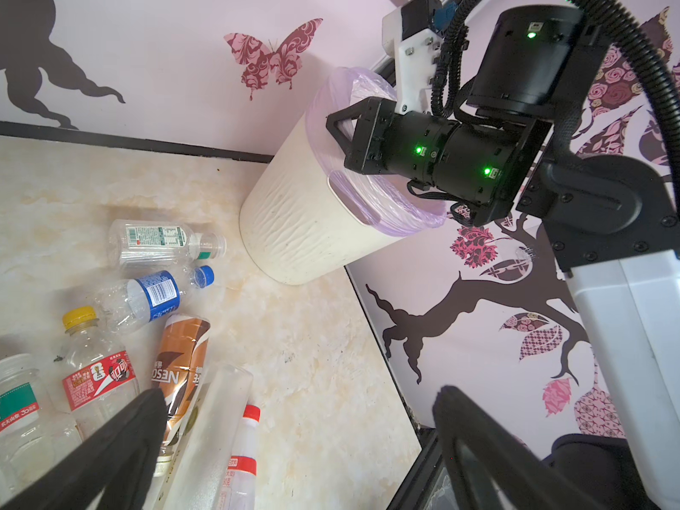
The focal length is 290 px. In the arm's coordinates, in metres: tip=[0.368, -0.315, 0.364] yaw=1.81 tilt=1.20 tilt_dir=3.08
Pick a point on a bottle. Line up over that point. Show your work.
Bottle: at (99, 383)
Spot straight below the gripper: (107, 450)
Error right in the picture ≈ -0.034 m
Error up in the picture ≈ 0.050 m
Picture right, in the arm's axes = (cos(yaw), sin(yaw)) = (cos(1.81), sin(1.81)) = (-0.237, 0.972)
Picture up, in the arm's axes = (-sin(yaw), cos(yaw)) = (-0.972, -0.237)
Move = error right × picture right + error up × picture up = -0.034 × (-0.237, 0.972) + 0.050 × (-0.972, -0.237) = (-0.041, -0.045) m
New position = tip + move = (0.368, -0.315) + (-0.041, -0.045) = (0.327, -0.360) m
Distance to move = √((-0.041)² + (-0.045)²) = 0.061 m
Lined up already (within 0.02 m)? 0.061 ≥ 0.02, so no
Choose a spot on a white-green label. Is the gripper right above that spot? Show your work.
White-green label: at (145, 236)
Spot straight below the gripper: (107, 450)
Error right in the picture ≈ -0.041 m, after correcting for the viewing angle (in raw pixels, the point is right of the landing spot)
Error up in the picture ≈ 0.219 m
Picture right, in the arm's axes = (cos(yaw), sin(yaw)) = (cos(1.81), sin(1.81)) = (-0.237, 0.972)
Picture up, in the arm's axes = (-sin(yaw), cos(yaw)) = (-0.972, -0.237)
Move = error right × picture right + error up × picture up = -0.041 × (-0.237, 0.972) + 0.219 × (-0.972, -0.237) = (-0.203, -0.092) m
New position = tip + move = (0.368, -0.315) + (-0.203, -0.092) = (0.165, -0.407) m
Distance to move = √((-0.203)² + (-0.092)²) = 0.223 m
Lined up (within 0.02 m)? 0.223 ≥ 0.02, so no
